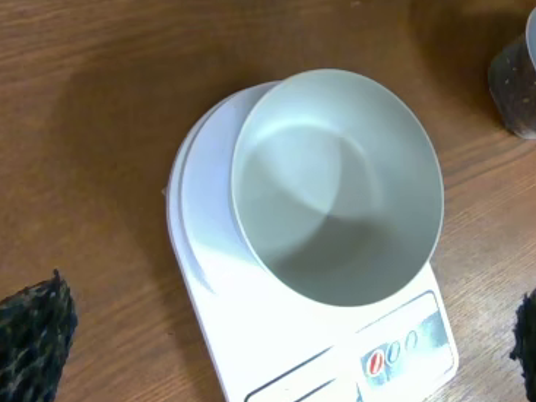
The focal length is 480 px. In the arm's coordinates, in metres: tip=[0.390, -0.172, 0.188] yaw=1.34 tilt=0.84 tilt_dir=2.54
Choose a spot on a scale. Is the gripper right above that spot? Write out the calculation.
Scale: pixel (301, 353)
Going straight down, the gripper lands at: (170, 300)
Offset right in the picture ≈ 0.072 m
Offset up in the picture ≈ -0.028 m
Picture right, in the arm's axes = (cos(yaw), sin(yaw)) = (cos(1.34), sin(1.34)) = (0.229, 0.973)
Picture up, in the arm's axes = (-sin(yaw), cos(yaw)) = (-0.973, 0.229)
Move = offset right · picture right + offset up · picture up = 0.072 · (0.229, 0.973) + (-0.028) · (-0.973, 0.229) = (0.044, 0.064) m
Goal = tip + move = (0.390, -0.172) + (0.044, 0.064) = (0.434, -0.108) m
Distance to move = √(0.044² + 0.064²) = 0.078 m
Lined up (within 0.02 m)? 0.078 ≥ 0.02, so no
